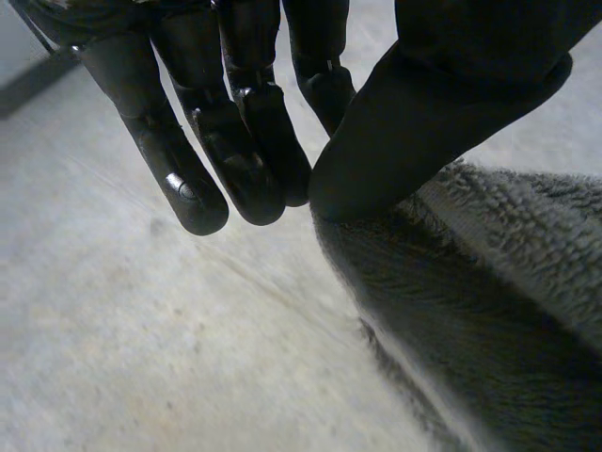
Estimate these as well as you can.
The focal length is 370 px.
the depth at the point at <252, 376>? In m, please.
0.655 m
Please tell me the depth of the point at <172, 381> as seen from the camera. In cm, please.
66.2 cm
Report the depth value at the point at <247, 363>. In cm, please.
66.7 cm
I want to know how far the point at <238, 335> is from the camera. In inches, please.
27.3 in
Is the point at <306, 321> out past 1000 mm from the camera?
No
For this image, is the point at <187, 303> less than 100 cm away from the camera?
Yes
